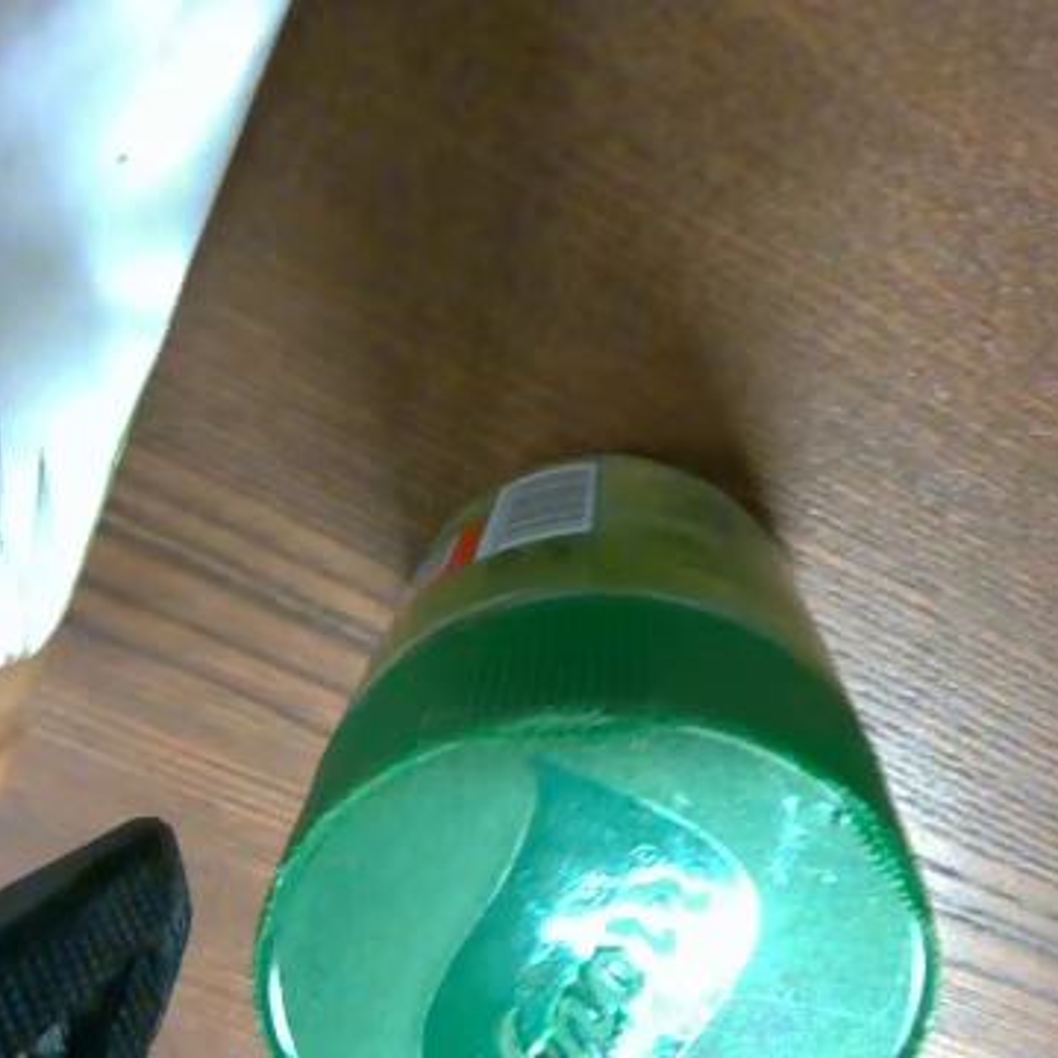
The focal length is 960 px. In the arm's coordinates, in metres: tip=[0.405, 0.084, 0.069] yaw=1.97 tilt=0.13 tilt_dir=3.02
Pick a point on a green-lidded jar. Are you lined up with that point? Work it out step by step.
Green-lidded jar: pixel (592, 880)
Going straight down, the gripper lands at: (641, 875)
Error right in the picture ≈ -0.005 m
Error up in the picture ≈ 0.006 m
Picture right, in the arm's axes = (cos(yaw), sin(yaw)) = (cos(1.97), sin(1.97)) = (-0.389, 0.921)
Picture up, in the arm's axes = (-sin(yaw), cos(yaw)) = (-0.921, -0.389)
Move = error right × picture right + error up × picture up = -0.005 × (-0.389, 0.921) + 0.006 × (-0.921, -0.389) = (-0.004, -0.007) m
New position = tip + move = (0.405, 0.084) + (-0.004, -0.007) = (0.401, 0.077) m
Length of the move = √((-0.004)² + (-0.007)²) = 0.008 m
Lined up (within 0.02 m)? 0.008 < 0.02, so yes
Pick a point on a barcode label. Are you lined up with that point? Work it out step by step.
Barcode label: pixel (545, 506)
Going straight down, the gripper lands at: (641, 875)
Error right in the picture ≈ -0.011 m
Error up in the picture ≈ 0.024 m
Picture right, in the arm's axes = (cos(yaw), sin(yaw)) = (cos(1.97), sin(1.97)) = (-0.389, 0.921)
Picture up, in the arm's axes = (-sin(yaw), cos(yaw)) = (-0.921, -0.389)
Move = error right × picture right + error up × picture up = -0.011 × (-0.389, 0.921) + 0.024 × (-0.921, -0.389) = (-0.018, -0.019) m
New position = tip + move = (0.405, 0.084) + (-0.018, -0.019) = (0.387, 0.065) m
Length of the move = √((-0.018)² + (-0.019)²) = 0.026 m
Lined up (within 0.02 m)? 0.026 ≥ 0.02, so no
